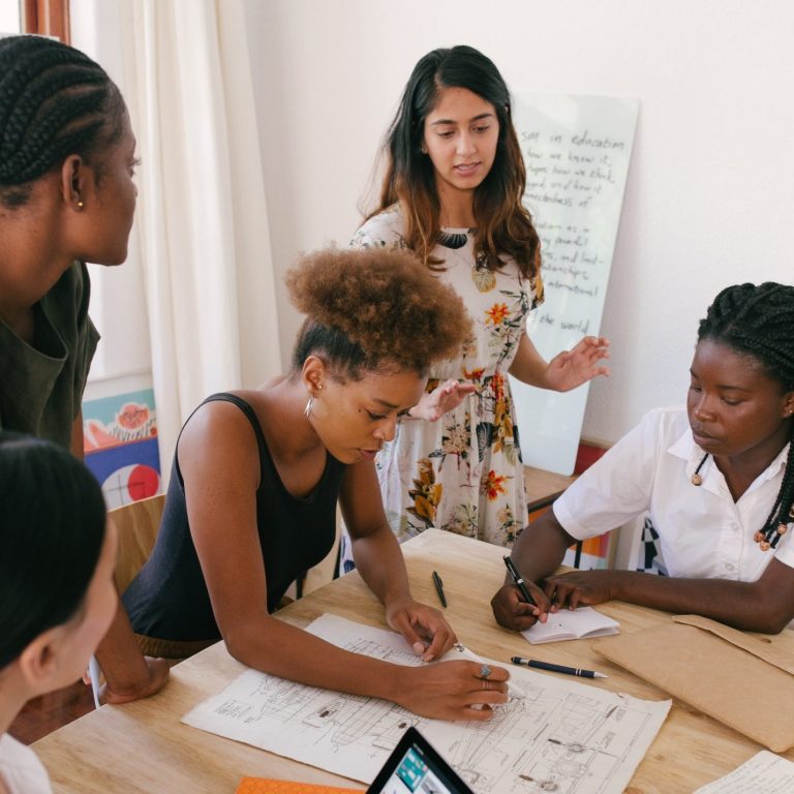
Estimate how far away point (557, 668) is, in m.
1.349
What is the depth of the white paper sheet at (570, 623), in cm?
148.3
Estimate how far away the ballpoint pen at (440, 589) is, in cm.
160.5
